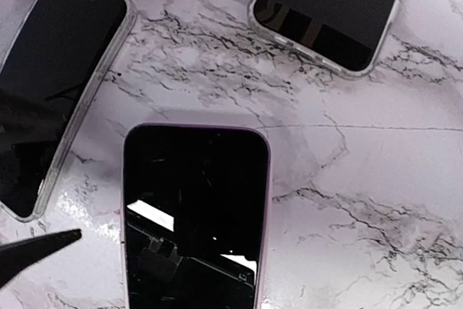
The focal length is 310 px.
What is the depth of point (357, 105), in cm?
15.5
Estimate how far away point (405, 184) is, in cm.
15.6
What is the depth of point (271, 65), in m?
0.156
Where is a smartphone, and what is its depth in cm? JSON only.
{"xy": [196, 191], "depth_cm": 14.7}
